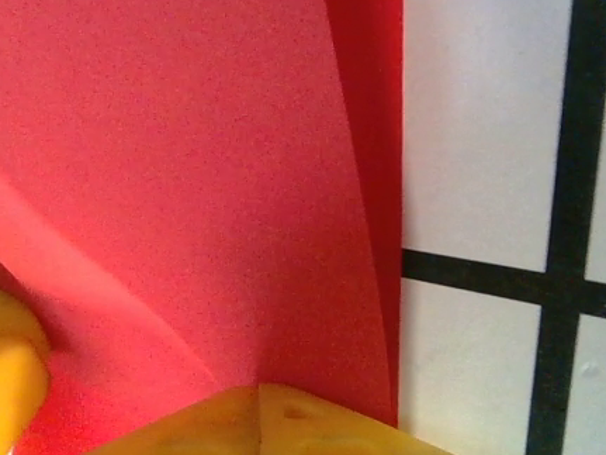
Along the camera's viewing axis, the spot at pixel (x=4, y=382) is 11 cm out.
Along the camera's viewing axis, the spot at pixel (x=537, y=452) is 7 cm out.
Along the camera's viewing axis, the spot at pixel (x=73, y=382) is 13 cm out.
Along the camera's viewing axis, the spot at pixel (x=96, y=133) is 10 cm out.
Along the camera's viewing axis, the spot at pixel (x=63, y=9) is 9 cm out.
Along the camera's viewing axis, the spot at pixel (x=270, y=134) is 8 cm out.
